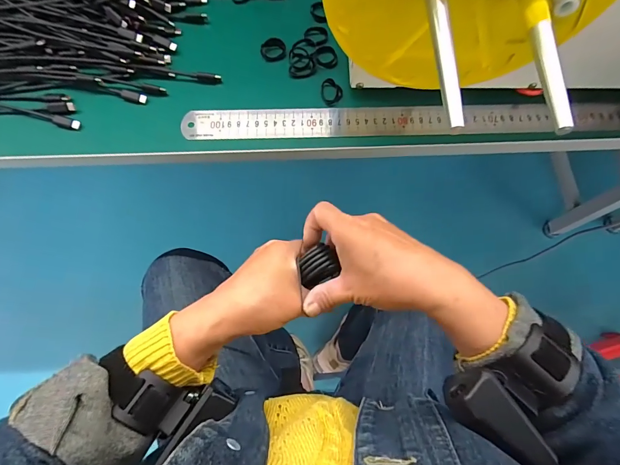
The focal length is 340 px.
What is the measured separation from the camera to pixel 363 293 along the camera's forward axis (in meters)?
0.25

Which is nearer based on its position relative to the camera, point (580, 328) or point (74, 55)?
point (74, 55)

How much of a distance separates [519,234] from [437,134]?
104.8 centimetres

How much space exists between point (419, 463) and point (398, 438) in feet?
0.11

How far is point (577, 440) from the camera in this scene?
0.21 meters

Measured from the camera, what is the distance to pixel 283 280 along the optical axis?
269mm

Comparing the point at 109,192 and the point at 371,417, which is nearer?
the point at 371,417

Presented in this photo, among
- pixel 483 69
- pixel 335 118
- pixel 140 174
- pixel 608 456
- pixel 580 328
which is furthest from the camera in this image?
pixel 140 174

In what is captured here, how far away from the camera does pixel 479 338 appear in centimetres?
22.5

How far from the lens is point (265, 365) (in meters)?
0.49

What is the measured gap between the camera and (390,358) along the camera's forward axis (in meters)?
0.49

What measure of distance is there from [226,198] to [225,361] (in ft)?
4.26

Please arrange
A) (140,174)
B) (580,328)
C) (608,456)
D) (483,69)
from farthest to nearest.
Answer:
(140,174)
(580,328)
(483,69)
(608,456)

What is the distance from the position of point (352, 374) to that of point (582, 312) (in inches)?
38.87

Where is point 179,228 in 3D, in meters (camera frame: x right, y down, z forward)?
(-0.640, -0.020, 1.684)

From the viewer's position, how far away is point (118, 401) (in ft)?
0.76

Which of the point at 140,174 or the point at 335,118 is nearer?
the point at 335,118

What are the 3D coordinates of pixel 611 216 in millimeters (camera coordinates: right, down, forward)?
(979, -51, 1117)

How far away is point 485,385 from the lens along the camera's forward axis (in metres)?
0.21

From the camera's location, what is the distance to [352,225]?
0.844 feet

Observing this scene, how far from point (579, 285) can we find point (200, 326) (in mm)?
1246

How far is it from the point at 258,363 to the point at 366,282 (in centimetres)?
29.2

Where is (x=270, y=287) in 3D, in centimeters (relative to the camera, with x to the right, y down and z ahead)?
(-3.0, 4.2, 26.4)
